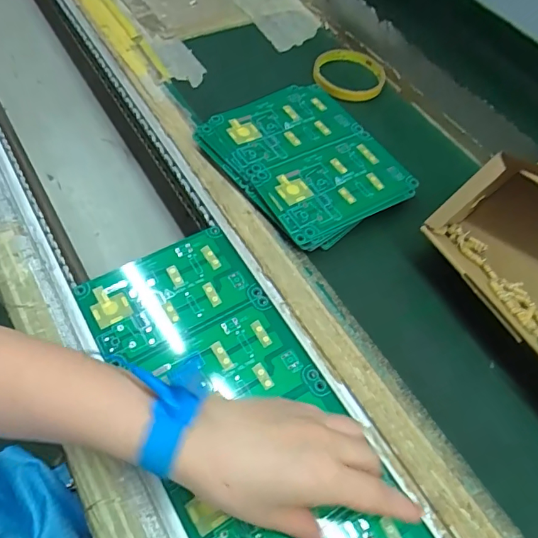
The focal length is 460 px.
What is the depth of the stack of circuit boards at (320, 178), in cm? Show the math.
Endpoints: (213, 115), (339, 240)
Actual size ~ 17.3 cm
Size in the image = sqrt((339 - 213)**2 + (240 - 115)**2) = 177 px
Depth = focal length * actual size / size in the image = 460 * 17.3 / 177 = 45.0 cm
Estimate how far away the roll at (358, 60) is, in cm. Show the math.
Endpoints: (312, 75), (386, 75)
Actual size ~ 8.7 cm
Size in the image = 386 - 312 = 74 px
Depth = focal length * actual size / size in the image = 460 * 8.7 / 74 = 54.1 cm
